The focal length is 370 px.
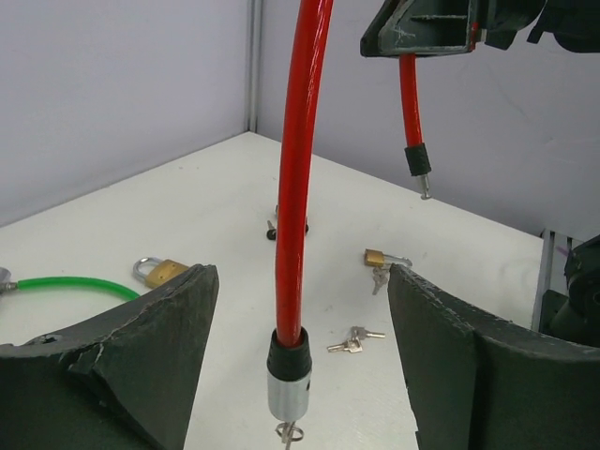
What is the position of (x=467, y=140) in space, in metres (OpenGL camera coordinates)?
(0.328, 0.174, -0.718)

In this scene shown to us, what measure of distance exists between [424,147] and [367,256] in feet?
0.894

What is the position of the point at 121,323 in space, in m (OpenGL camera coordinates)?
(-0.042, -0.022, -0.085)

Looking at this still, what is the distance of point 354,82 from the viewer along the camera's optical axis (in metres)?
0.789

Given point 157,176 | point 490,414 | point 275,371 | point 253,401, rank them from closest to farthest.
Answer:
point 490,414
point 275,371
point 253,401
point 157,176

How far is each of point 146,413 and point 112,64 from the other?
26.78 inches

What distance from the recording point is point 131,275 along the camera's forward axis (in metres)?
0.488

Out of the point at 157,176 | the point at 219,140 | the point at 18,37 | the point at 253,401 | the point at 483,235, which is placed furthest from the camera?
the point at 219,140

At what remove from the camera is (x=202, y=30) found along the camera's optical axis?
74.2 centimetres

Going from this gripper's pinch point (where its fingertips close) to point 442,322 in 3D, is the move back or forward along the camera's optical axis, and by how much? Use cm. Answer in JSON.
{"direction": "back", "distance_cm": 5.9}

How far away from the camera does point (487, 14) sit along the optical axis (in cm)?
28.2

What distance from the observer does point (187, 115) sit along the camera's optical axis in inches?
31.41

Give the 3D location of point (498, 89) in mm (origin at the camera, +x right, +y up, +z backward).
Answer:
(355, 250, -653)

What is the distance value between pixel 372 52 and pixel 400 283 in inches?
8.24

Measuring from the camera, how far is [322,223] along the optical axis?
63.7 centimetres

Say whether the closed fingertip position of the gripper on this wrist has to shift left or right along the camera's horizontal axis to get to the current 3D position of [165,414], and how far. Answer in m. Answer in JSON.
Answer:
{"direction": "left", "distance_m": 0.037}

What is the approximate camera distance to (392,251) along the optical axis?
1.949ft

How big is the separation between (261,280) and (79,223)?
0.304m

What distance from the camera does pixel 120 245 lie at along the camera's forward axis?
1.751 ft

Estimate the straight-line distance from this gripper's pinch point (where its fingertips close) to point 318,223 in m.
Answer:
0.489

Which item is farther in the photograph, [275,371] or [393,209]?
[393,209]

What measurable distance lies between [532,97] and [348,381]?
1.889ft

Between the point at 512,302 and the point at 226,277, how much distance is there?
41.1 centimetres

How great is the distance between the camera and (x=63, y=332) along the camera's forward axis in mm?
81

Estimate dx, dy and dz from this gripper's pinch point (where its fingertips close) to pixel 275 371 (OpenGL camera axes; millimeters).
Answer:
(-12, -49, -24)

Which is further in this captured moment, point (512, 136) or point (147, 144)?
point (147, 144)
